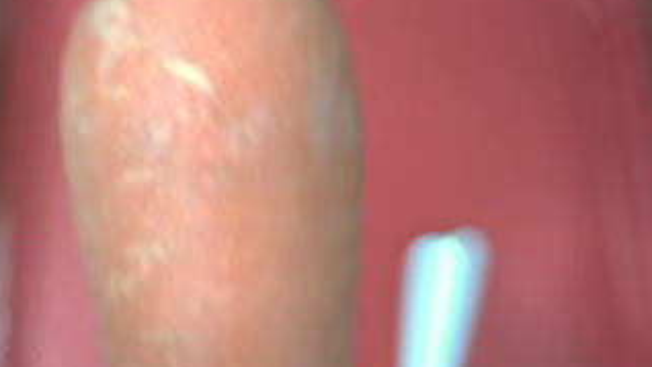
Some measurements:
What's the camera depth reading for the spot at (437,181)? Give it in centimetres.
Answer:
Somewhere near 31.2 centimeters.
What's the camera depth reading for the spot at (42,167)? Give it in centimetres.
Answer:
Somewhere near 28.6 centimeters.
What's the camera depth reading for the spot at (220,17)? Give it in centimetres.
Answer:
Somewhere near 6.4 centimeters.
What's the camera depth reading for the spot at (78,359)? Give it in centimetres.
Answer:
Somewhere near 26.7 centimeters.
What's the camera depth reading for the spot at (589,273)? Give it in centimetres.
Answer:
Somewhere near 31.1 centimeters.
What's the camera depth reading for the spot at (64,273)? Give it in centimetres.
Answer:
Somewhere near 27.5 centimeters.
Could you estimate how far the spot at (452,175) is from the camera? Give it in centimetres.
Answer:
Around 31.4 centimeters.
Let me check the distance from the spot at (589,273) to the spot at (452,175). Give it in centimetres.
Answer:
It comes to 7.5 centimeters.
